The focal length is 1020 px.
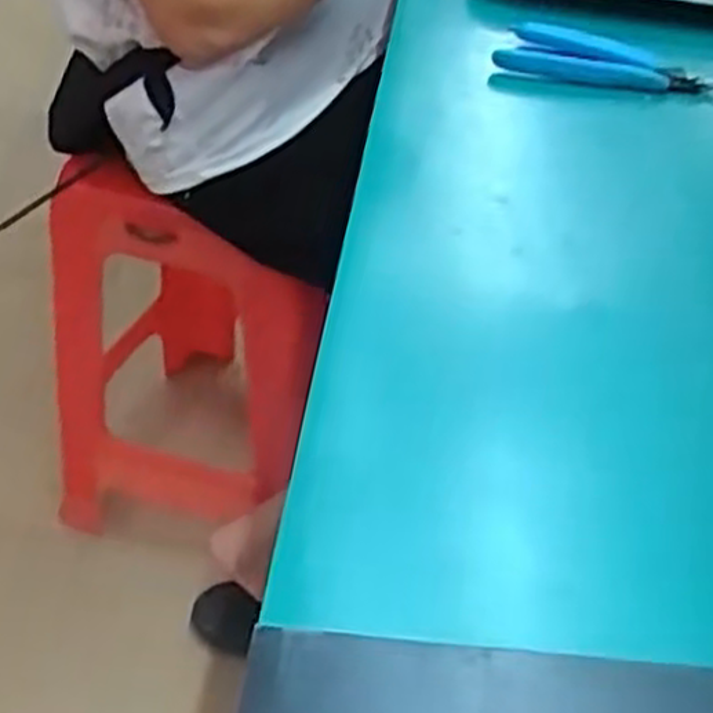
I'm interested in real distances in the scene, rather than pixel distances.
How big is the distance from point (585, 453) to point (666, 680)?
21.53 inches

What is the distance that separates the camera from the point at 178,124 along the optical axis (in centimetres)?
91.2

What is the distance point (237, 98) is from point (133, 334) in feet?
1.901

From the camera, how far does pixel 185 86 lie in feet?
2.953

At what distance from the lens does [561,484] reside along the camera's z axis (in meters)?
0.823

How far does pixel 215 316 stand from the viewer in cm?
146.8

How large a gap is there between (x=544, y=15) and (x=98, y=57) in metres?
0.478

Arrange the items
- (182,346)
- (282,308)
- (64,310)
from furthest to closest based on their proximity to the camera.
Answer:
1. (182,346)
2. (64,310)
3. (282,308)

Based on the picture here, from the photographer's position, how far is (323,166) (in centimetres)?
100.1

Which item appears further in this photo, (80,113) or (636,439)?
(80,113)

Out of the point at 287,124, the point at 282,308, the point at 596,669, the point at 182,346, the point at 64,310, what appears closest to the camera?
the point at 596,669

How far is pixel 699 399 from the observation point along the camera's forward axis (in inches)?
28.48

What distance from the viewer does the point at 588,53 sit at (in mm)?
555

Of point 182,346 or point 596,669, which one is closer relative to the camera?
point 596,669

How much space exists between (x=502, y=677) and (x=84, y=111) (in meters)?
0.849

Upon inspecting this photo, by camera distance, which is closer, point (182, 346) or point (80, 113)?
point (80, 113)

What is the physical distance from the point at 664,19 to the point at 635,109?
3.84 inches

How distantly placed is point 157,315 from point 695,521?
82.1 centimetres

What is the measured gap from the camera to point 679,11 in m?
0.597

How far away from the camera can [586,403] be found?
2.534ft

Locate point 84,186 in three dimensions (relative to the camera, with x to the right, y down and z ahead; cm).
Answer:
(-26.6, -16.7, 101.4)

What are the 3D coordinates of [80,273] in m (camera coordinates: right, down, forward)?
(-0.285, -0.086, 1.073)

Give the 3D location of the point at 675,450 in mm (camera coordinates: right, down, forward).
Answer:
(237, 70, 752)
